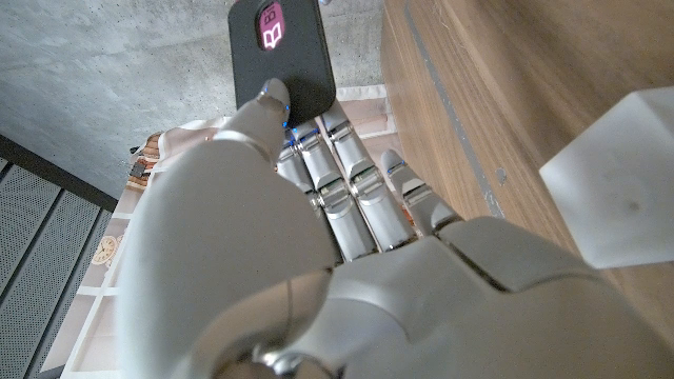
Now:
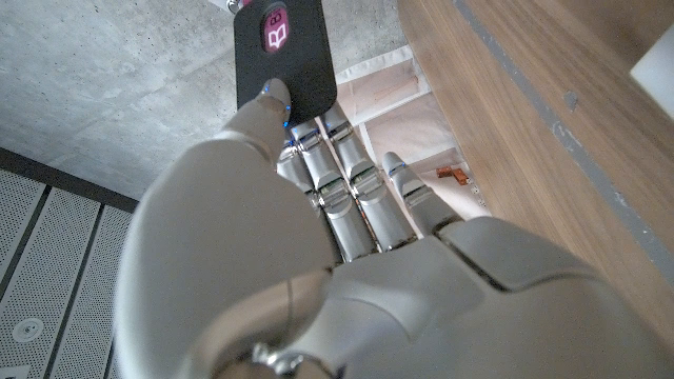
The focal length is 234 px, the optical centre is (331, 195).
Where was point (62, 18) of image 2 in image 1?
out of view
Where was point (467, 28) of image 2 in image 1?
[432, 87]
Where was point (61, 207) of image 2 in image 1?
out of view
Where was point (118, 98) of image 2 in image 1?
[61, 49]
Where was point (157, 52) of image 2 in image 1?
[122, 14]
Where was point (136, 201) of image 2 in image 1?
[59, 169]
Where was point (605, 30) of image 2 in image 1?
[530, 125]
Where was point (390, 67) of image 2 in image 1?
[364, 100]
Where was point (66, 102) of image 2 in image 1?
out of view
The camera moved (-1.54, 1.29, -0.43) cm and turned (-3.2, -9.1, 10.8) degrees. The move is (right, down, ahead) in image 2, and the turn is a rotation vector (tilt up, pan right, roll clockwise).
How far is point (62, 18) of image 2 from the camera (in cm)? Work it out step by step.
Same point in image 1: out of view, so can't triangulate
Depth: about 61.4 cm
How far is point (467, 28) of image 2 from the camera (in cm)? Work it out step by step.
Same point in image 1: (432, 87)
Lens distortion: small, but non-square pixels can throw off triangulation
Depth: about 36.5 cm
